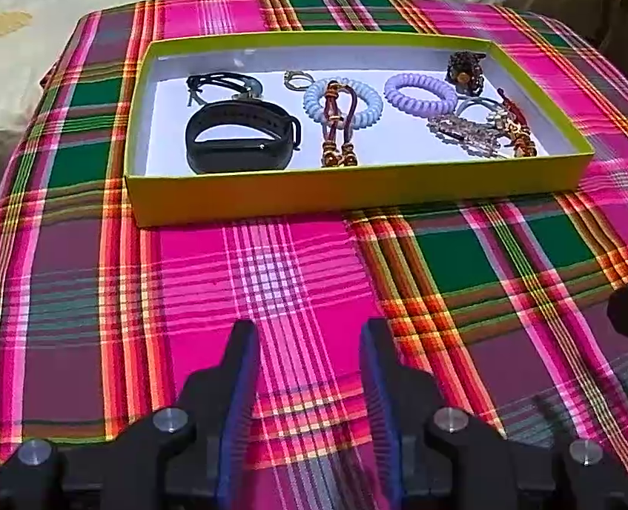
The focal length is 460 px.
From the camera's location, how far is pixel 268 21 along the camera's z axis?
1.249ft

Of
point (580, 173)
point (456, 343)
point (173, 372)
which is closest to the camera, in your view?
point (173, 372)

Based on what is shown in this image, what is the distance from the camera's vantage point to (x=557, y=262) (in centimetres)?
23.6

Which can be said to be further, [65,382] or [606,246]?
[606,246]

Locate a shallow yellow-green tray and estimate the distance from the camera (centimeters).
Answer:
(357, 198), 23.4 centimeters

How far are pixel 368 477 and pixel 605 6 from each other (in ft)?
4.615

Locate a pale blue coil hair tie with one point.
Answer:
(372, 101)

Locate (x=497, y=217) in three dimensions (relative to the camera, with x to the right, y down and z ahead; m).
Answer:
(0.108, -0.021, 0.253)

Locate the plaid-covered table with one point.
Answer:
(285, 267)

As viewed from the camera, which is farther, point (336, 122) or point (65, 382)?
point (336, 122)

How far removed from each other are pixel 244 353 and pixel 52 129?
24.5 centimetres

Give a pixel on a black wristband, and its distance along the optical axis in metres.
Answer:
(239,143), 0.238 metres

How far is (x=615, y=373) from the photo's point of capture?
19.3 centimetres

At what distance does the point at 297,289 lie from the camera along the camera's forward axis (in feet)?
0.689

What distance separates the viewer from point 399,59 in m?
0.338

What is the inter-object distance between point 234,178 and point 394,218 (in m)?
0.090

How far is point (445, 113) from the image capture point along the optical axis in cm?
30.7

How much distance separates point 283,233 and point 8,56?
0.501m

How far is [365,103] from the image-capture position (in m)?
0.305

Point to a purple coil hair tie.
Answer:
[420, 92]

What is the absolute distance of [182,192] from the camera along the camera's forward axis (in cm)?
20.7

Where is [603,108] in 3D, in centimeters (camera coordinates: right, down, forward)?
(28.0, -13.4, 35.8)
